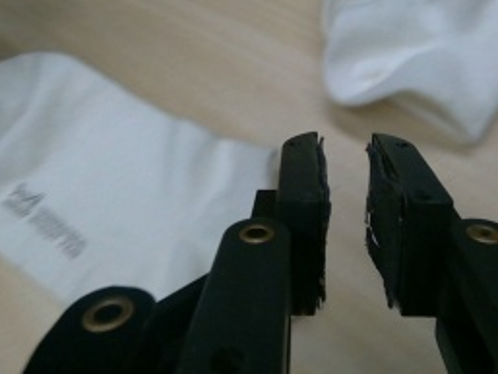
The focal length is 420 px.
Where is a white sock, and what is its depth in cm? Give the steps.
Position in the image: (95, 187)
Edges: (43, 281), (129, 93)
Size in the image = sqrt((129 - 43)^2 + (281 - 93)^2) = 207 px
True size: about 8.1 cm
Distance = focal length * true size / size in the image = 420 * 8.1 / 207 = 16.4 cm
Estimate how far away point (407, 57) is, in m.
0.171
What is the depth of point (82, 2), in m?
0.229
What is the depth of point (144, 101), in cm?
18.7
